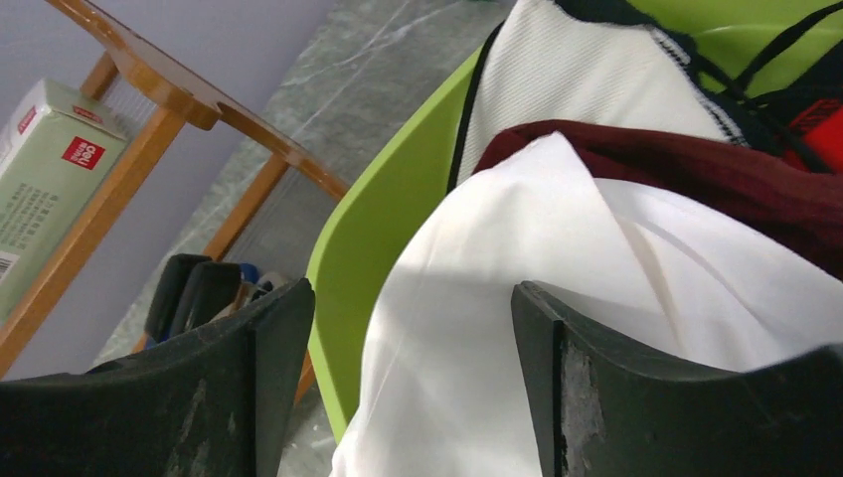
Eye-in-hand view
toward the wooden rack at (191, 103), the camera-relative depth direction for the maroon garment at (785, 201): farther
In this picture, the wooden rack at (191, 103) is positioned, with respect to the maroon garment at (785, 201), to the left.
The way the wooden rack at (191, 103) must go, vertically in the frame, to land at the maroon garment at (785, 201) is down.
